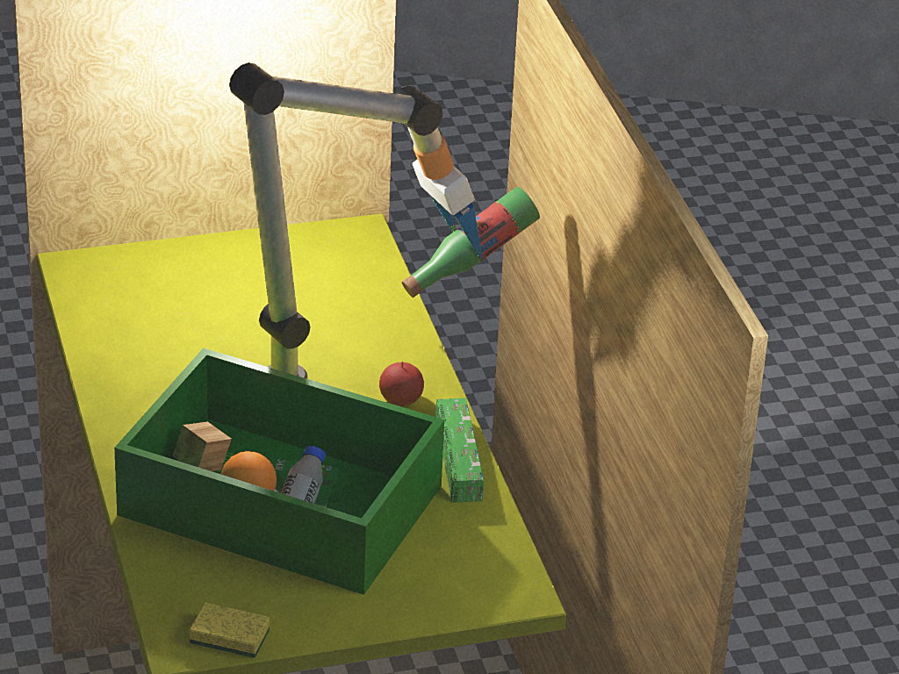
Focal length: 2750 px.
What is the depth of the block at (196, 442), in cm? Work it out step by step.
True size ≈ 6.9 cm
Opposite edges: (179, 437), (225, 452)
Size in pixels = √((225 − 179)² + (452 − 437)²) = 48 px
Depth = focal length × true size ÷ size in pixels = 2750 × 6.9 ÷ 48 = 395.3 cm
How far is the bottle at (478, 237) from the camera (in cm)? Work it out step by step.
True size ≈ 23.4 cm
Opposite edges: (406, 290), (531, 200)
Size in pixels = √((531 − 406)² + (290 − 200)²) = 154 px
Depth = focal length × true size ÷ size in pixels = 2750 × 23.4 ÷ 154 = 417.9 cm
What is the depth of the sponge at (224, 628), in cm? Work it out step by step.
True size ≈ 9.6 cm
Opposite edges: (194, 621), (264, 638)
Size in pixels = √((264 − 194)² + (638 − 621)²) = 72 px
Depth = focal length × true size ÷ size in pixels = 2750 × 9.6 ÷ 72 = 366.7 cm
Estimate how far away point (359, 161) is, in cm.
441.5
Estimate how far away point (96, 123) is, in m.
4.243
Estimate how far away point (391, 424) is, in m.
3.873
